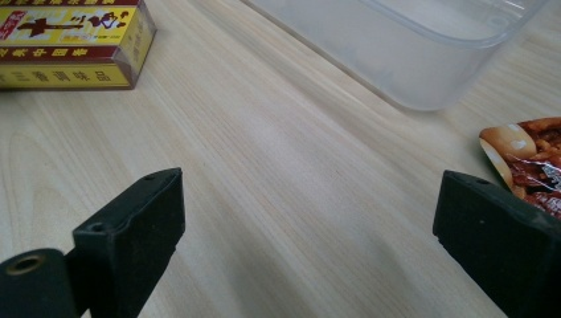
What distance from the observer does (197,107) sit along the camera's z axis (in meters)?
0.162

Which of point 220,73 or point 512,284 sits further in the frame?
point 220,73

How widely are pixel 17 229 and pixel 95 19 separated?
12.0cm

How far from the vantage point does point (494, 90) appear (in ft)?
0.524

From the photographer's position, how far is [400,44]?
12.2 cm

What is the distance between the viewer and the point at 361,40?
0.449 ft

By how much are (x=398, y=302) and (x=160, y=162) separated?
12.3cm

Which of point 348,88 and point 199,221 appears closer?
point 199,221

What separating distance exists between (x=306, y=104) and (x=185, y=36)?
0.334ft

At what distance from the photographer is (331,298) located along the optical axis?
10.9 cm

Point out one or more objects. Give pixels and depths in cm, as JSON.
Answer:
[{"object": "box", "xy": [65, 45], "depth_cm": 15.6}]

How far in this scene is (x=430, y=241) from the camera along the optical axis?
119 mm

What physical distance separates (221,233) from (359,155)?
0.245ft

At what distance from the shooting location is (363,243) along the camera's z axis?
120mm

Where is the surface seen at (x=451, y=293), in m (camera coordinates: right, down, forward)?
(0.065, 0.051, 0.108)

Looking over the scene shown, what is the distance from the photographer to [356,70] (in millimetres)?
159

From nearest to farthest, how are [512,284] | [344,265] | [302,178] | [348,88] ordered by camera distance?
[512,284] < [344,265] < [302,178] < [348,88]

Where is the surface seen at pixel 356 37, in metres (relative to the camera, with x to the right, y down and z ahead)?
(0.037, -0.059, 0.139)
